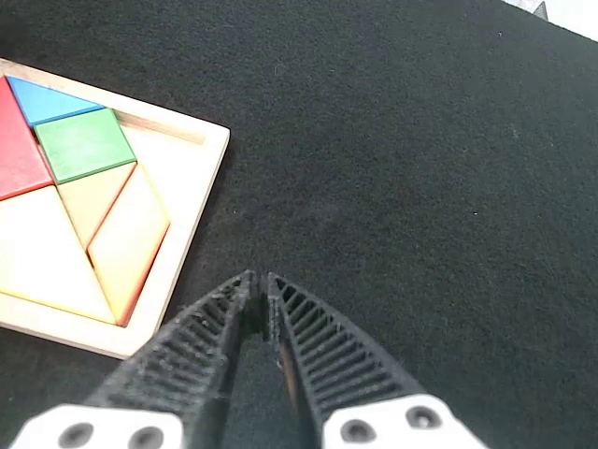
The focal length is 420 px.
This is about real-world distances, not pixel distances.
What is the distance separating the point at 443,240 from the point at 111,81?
197 millimetres

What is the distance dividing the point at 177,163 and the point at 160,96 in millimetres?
48

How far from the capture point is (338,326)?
4.22 inches

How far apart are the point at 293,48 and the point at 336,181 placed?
108 mm

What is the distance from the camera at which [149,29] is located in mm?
258

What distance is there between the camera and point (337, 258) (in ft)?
0.658

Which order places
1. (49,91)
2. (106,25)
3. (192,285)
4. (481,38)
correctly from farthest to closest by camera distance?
(481,38), (106,25), (49,91), (192,285)

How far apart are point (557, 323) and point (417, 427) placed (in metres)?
0.165

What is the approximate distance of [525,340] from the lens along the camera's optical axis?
199mm

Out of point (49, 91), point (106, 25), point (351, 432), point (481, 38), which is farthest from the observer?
point (481, 38)

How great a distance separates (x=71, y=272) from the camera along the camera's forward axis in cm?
17.0

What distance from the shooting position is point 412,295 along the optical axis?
7.83 inches

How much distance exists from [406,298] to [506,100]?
0.582ft

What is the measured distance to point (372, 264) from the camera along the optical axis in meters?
0.203

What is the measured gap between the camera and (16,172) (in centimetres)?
18.6

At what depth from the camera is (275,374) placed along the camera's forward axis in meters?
0.169

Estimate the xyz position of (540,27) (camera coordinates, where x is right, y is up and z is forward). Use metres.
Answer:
(0.194, 0.165, 0.352)

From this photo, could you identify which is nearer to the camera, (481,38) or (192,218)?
(192,218)

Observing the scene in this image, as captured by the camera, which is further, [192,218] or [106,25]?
[106,25]

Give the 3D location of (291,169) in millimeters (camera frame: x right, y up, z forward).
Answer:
(-9, 29, 223)

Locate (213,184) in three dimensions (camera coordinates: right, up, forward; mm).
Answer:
(-47, 20, 208)

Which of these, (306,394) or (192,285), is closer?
(306,394)

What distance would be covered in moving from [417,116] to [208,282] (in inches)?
6.56
